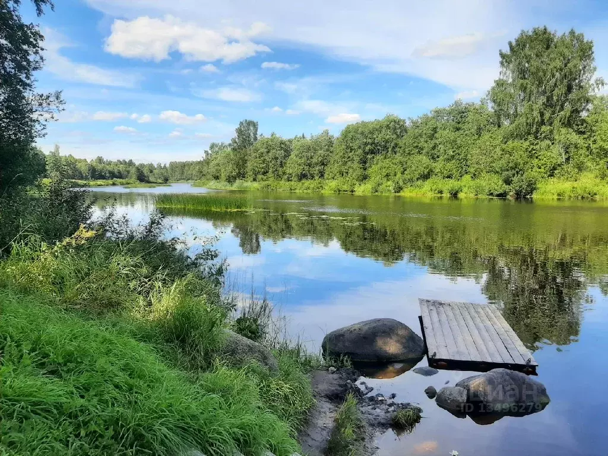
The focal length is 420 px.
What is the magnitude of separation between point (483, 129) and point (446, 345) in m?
60.5

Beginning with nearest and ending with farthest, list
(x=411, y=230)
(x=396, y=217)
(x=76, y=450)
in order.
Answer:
(x=76, y=450)
(x=411, y=230)
(x=396, y=217)

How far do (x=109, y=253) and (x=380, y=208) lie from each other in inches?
1222

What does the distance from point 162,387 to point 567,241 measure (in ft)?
70.3

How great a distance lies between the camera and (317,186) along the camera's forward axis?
73.4 m

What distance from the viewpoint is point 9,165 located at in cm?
1520

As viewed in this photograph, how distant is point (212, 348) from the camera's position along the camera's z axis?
5285 mm

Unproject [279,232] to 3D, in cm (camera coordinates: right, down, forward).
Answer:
(-135, 24, 2280)

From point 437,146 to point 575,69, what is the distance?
21.2 metres

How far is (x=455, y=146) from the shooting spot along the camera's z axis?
61312mm

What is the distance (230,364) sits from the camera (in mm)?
5121

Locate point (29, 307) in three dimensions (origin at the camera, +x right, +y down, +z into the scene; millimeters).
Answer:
(-2778, 802, 4219)

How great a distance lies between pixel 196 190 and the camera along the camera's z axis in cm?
6931

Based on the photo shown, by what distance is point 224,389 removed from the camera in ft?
13.9

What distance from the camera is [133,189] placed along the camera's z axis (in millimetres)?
69562

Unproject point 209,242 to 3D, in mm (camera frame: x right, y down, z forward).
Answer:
(-2472, 382, 10953)

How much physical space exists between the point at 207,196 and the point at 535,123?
130 ft

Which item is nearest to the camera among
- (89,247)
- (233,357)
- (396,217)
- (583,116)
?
(233,357)

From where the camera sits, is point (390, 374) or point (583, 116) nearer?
point (390, 374)

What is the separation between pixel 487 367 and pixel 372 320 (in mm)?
2274

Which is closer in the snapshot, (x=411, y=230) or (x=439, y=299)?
(x=439, y=299)

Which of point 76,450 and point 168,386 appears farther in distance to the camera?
point 168,386

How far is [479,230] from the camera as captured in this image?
23.0 m
